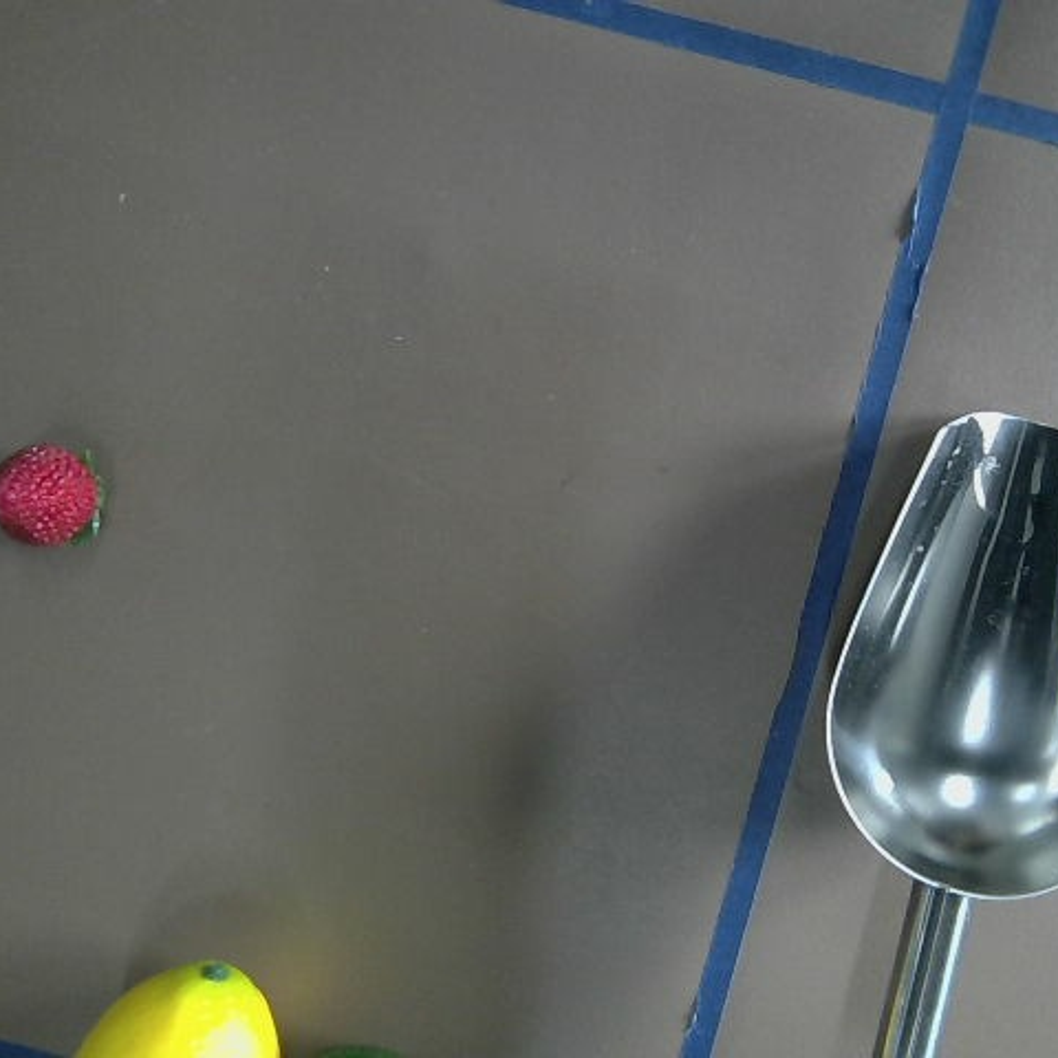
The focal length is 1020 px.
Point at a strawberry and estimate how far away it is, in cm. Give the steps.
Pixel: (45, 492)
Endpoints: (42, 444), (42, 547)
Size in pixels = 547 − 444 = 103 px
True size ≈ 3.3 cm
Depth = focal length × true size / size in pixels = 1020 × 3.3 / 103 = 32.7 cm
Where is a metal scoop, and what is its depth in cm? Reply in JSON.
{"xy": [997, 660], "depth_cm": 31.0}
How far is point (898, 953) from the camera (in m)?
0.32
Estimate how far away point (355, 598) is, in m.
0.34
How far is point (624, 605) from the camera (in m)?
0.34
